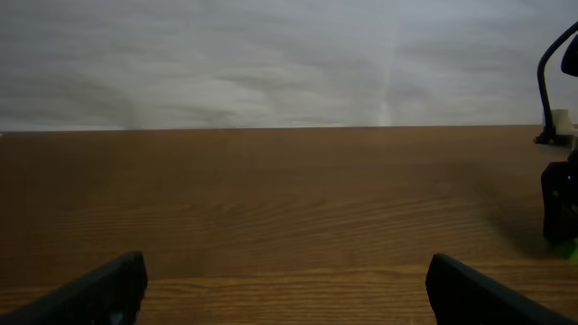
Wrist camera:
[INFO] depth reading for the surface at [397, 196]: 432mm
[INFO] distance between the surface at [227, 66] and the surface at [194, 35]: 81mm
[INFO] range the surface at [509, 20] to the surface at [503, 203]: 395mm
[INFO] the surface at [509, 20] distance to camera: 571mm
